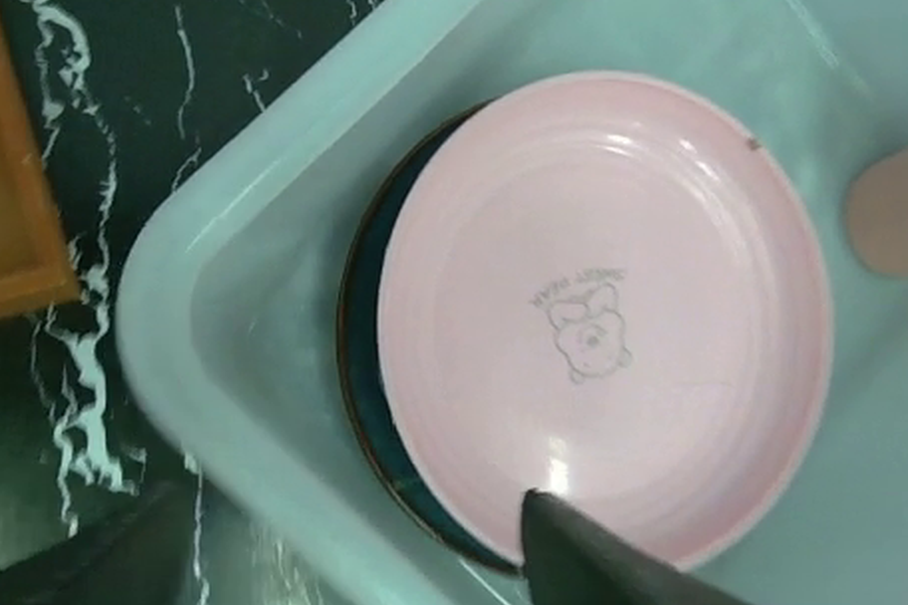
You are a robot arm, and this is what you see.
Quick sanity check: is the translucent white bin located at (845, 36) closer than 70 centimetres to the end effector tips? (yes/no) yes
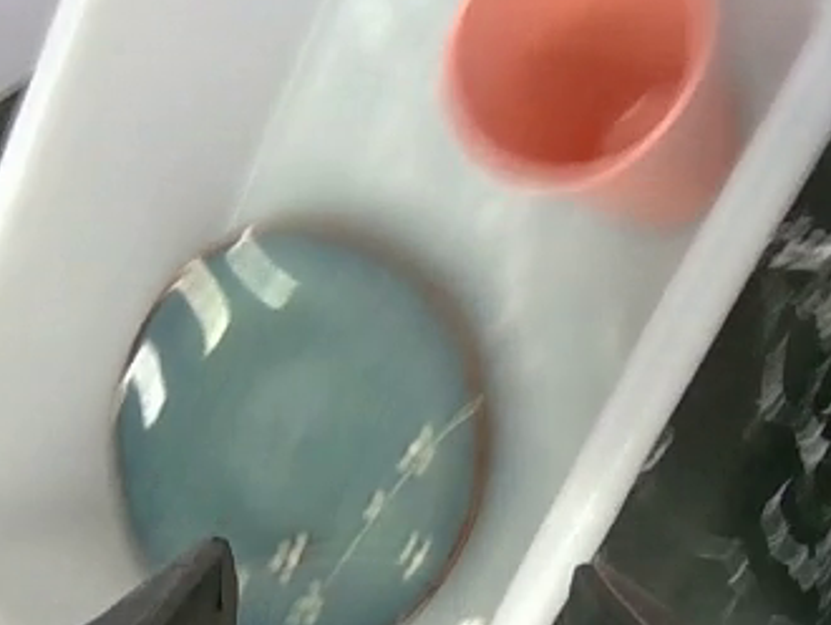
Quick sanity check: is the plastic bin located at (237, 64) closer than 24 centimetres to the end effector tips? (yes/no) no
